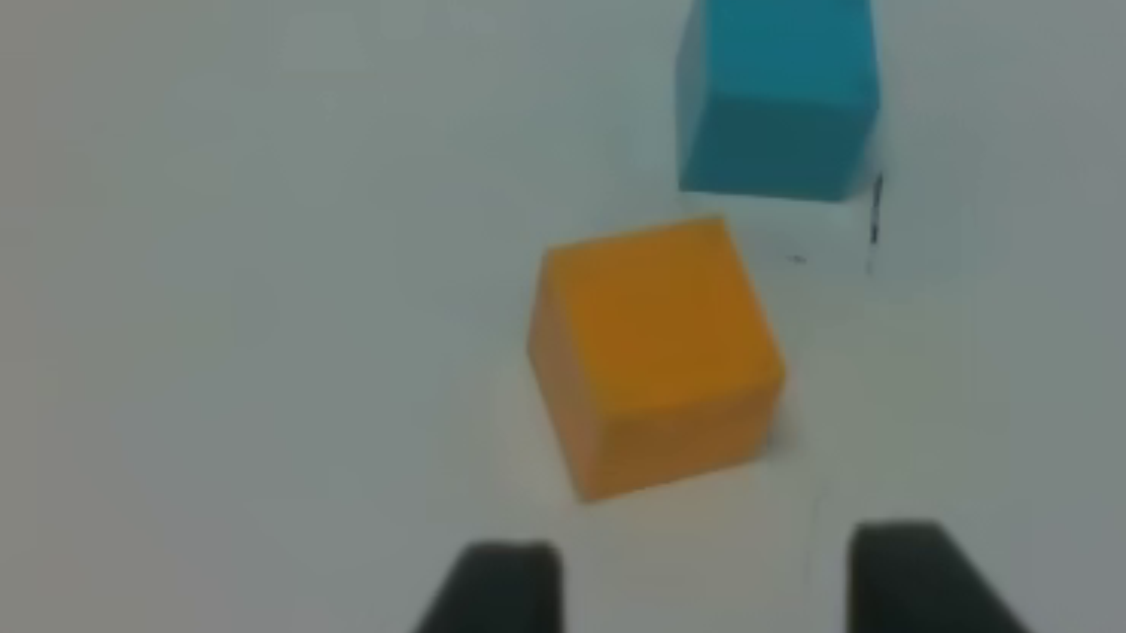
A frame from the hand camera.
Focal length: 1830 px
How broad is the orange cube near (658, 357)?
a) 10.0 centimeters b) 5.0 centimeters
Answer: b
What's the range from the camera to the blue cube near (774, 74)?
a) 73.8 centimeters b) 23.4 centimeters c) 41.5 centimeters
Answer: c
